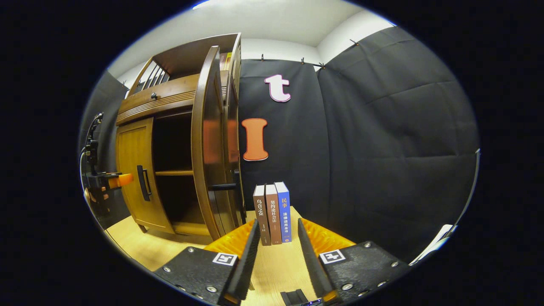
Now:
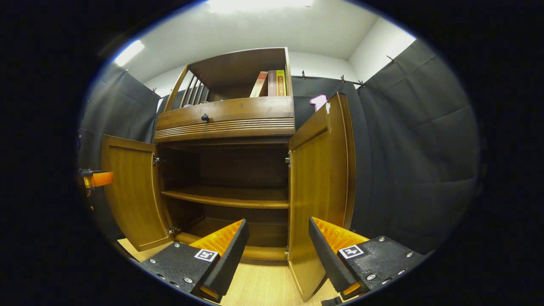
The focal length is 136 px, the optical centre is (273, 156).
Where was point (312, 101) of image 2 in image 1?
[266, 80]
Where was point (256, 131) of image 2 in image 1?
[191, 102]
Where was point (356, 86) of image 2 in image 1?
[316, 68]
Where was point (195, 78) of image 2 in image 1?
[157, 67]
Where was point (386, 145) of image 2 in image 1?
[344, 120]
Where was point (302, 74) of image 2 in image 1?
[261, 57]
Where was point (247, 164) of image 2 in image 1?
hidden
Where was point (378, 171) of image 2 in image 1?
[337, 147]
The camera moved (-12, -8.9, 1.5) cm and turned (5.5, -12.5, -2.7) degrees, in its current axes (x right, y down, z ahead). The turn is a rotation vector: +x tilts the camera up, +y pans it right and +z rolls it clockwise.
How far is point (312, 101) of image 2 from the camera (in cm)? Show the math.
In image 1: (266, 80)
Lens distortion: too large to triangulate
Depth by eye ≈ 96.8 cm
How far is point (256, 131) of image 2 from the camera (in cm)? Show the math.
In image 1: (191, 102)
Lens distortion: too large to triangulate
Depth by eye ≈ 39.9 cm
